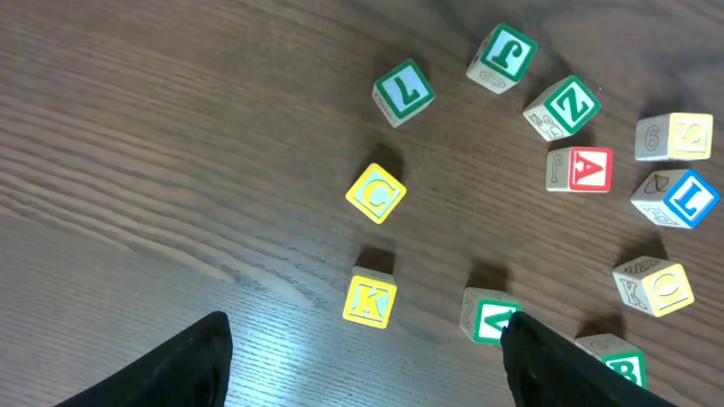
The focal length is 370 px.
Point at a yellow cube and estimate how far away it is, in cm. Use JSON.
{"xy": [376, 193], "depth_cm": 24.0}
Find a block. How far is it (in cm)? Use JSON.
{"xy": [674, 197], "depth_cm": 24.7}
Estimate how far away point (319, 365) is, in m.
0.272
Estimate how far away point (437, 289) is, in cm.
27.4
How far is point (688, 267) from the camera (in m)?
0.281
